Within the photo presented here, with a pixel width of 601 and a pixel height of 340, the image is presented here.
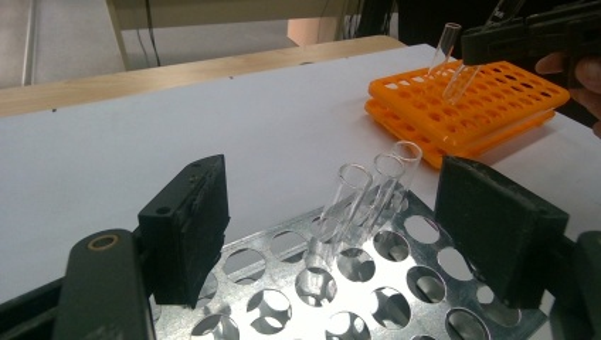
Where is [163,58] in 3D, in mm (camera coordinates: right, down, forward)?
(-817, -667, 1845)

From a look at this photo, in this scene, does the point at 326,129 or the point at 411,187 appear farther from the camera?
the point at 326,129

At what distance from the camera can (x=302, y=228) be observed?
0.158 meters

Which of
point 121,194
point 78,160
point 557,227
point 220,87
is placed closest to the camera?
point 557,227

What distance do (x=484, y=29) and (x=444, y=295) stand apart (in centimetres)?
19.9

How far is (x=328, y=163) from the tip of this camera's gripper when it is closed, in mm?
196

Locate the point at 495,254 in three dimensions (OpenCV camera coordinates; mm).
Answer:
(50, 22, 77)

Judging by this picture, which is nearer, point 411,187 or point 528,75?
point 411,187

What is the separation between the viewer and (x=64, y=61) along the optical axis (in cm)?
175.1

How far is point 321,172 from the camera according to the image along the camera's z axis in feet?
0.974

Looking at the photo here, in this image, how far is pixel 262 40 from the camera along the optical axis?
7.291 ft

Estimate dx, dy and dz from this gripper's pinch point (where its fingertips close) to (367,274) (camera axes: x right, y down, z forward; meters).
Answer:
(0.021, 0.042, 0.030)

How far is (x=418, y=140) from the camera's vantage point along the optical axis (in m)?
0.317

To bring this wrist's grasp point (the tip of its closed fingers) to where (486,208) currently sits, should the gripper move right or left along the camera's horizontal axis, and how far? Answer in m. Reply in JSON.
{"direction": "right", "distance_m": 0.039}

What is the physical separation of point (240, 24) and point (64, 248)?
250.0 cm

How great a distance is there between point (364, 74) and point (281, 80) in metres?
0.131

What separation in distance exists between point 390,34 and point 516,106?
1.299 meters

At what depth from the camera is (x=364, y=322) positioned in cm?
12.6

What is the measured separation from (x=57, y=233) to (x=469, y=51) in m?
0.334

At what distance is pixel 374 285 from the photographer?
139mm

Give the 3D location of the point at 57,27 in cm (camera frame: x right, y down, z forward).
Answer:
(-163.6, -95.9, 206.3)

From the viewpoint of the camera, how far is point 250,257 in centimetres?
14.4

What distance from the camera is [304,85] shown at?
415mm

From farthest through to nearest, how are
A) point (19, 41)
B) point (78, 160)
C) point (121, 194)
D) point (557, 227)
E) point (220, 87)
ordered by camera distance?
point (19, 41) → point (220, 87) → point (78, 160) → point (121, 194) → point (557, 227)

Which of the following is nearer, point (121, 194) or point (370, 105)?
point (121, 194)

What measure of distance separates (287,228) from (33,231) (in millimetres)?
195

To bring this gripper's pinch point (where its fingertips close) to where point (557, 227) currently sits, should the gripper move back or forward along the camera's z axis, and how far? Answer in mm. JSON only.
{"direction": "back", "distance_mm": 46}
